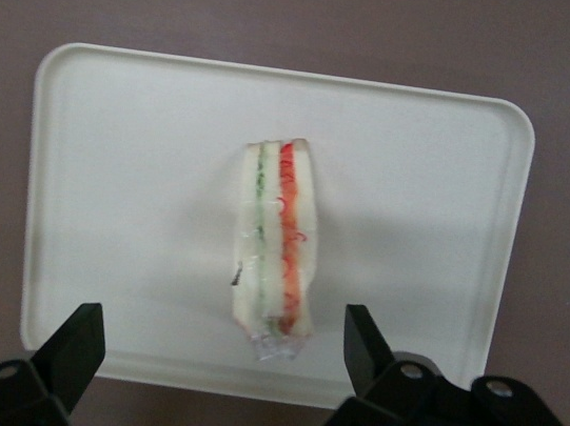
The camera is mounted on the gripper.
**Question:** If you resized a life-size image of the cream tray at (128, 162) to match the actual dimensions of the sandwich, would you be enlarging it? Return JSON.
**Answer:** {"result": "no"}

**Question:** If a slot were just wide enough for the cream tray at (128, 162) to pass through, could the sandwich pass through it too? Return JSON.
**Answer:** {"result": "yes"}

